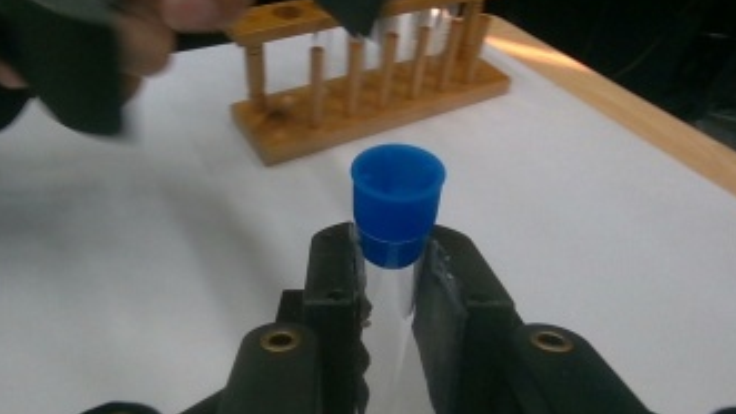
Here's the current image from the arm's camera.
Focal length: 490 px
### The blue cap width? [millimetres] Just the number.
12

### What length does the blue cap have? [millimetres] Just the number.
19

